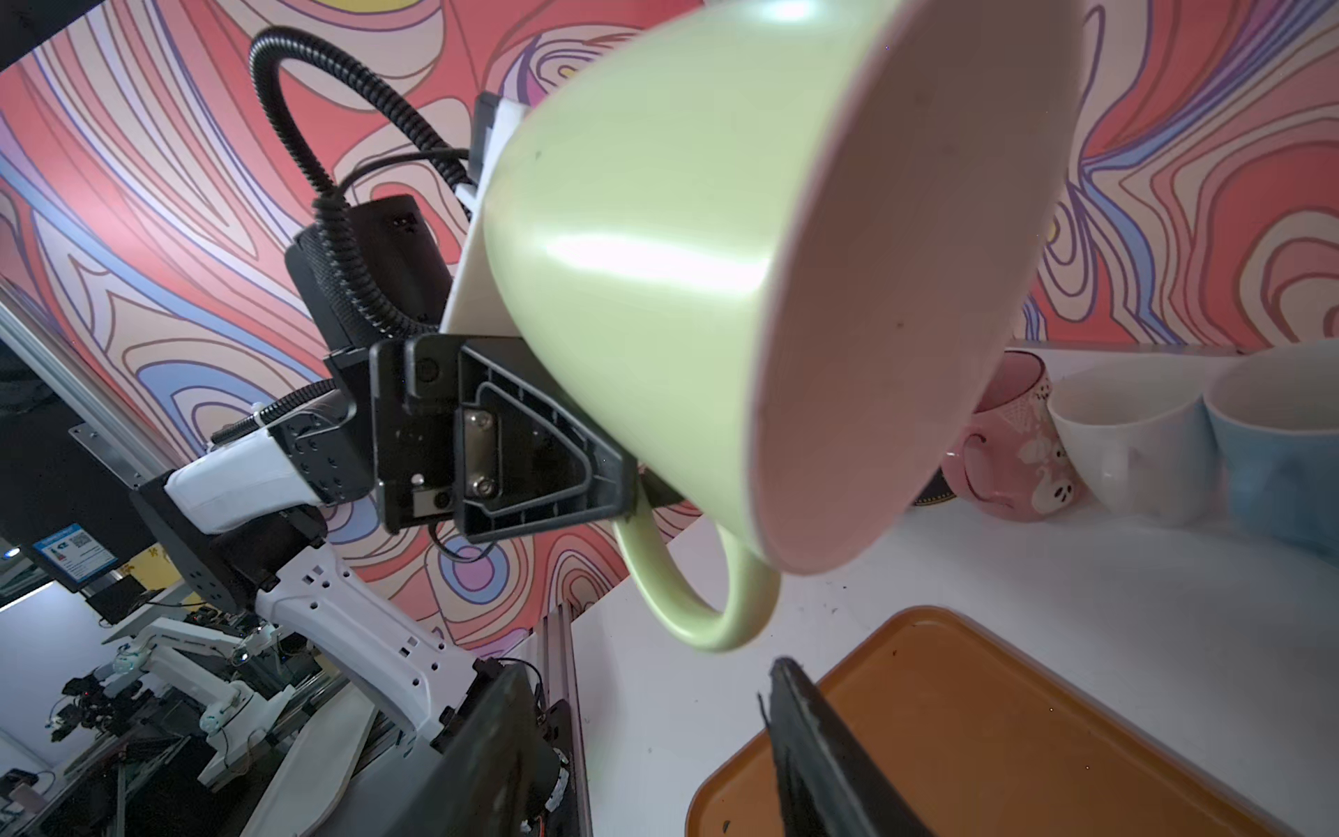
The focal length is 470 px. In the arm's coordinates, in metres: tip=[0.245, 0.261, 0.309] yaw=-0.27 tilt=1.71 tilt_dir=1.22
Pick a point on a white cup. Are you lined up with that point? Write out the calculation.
White cup: at (1130, 434)
Where the gripper would land if it went straight down: below the picture
Error right in the picture ≈ 0.261 m
Error up in the picture ≈ 0.220 m
Picture right, in the arm's axes = (cos(yaw), sin(yaw)) = (cos(-0.27), sin(-0.27)) = (0.964, -0.267)
Picture up, in the arm's axes = (-sin(yaw), cos(yaw)) = (0.267, 0.964)
Move = error right × picture right + error up × picture up = 0.261 × (0.964, -0.267) + 0.220 × (0.267, 0.964) = (0.310, 0.142) m
Goal = tip + move = (0.245, 0.261) + (0.310, 0.142) = (0.555, 0.403) m
Distance to move = √(0.310² + 0.142²) = 0.341 m
Lined up (within 0.02 m)? 0.341 ≥ 0.02, so no
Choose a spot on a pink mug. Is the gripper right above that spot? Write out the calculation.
Pink mug: at (1015, 448)
Where the gripper would land if it went straight down: below the picture
Error right in the picture ≈ 0.227 m
Error up in the picture ≈ 0.284 m
Picture right, in the arm's axes = (cos(yaw), sin(yaw)) = (cos(-0.27), sin(-0.27)) = (0.964, -0.267)
Picture up, in the arm's axes = (-sin(yaw), cos(yaw)) = (0.267, 0.964)
Move = error right × picture right + error up × picture up = 0.227 × (0.964, -0.267) + 0.284 × (0.267, 0.964) = (0.295, 0.213) m
Goal = tip + move = (0.245, 0.261) + (0.295, 0.213) = (0.540, 0.474) m
Distance to move = √(0.295² + 0.213²) = 0.364 m
Lined up (within 0.02 m)? 0.364 ≥ 0.02, so no
